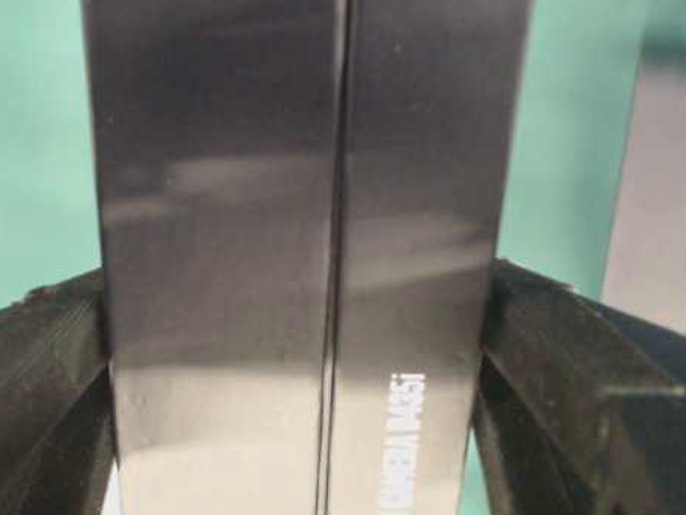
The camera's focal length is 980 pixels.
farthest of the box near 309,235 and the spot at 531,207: spot at 531,207
